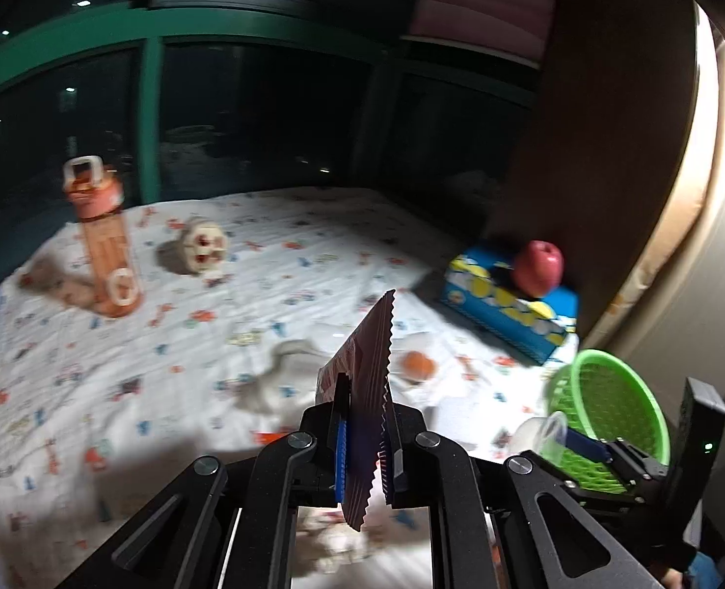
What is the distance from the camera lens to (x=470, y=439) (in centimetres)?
30.8

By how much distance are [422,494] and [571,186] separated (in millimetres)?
569

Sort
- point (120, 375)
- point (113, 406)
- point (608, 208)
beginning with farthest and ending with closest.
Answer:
point (608, 208) → point (120, 375) → point (113, 406)

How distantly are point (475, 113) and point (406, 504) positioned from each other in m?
0.80

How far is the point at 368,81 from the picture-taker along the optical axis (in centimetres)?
69.7

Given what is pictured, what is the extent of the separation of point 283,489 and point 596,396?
0.62m

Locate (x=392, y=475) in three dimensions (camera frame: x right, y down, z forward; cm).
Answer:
(0.8, 4.6, 6.7)

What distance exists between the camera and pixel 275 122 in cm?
61.0

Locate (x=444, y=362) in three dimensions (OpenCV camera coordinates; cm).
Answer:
(11.6, 9.5, 40.8)

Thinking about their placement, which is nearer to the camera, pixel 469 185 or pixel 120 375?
pixel 120 375

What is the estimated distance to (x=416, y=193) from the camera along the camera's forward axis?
0.83 m

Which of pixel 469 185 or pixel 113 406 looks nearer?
pixel 113 406

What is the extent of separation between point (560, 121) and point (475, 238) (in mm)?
391

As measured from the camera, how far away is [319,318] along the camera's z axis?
0.43 metres

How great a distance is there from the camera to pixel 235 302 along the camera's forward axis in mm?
421

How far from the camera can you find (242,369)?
0.34m

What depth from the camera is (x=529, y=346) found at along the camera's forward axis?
429 millimetres

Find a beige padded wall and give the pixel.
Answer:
(678, 219)
